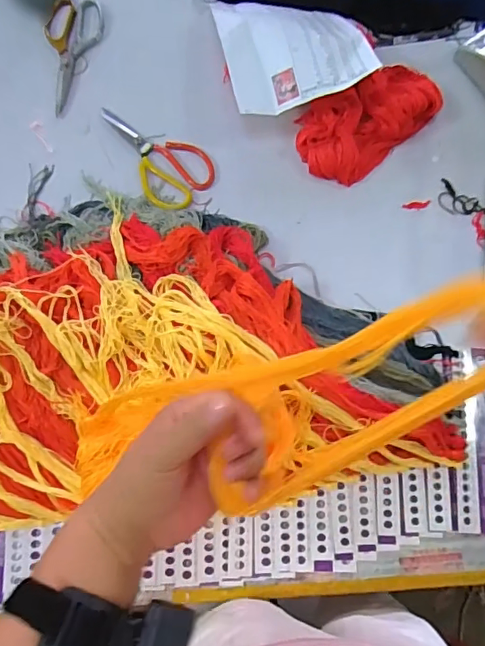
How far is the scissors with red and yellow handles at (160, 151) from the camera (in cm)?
75.2
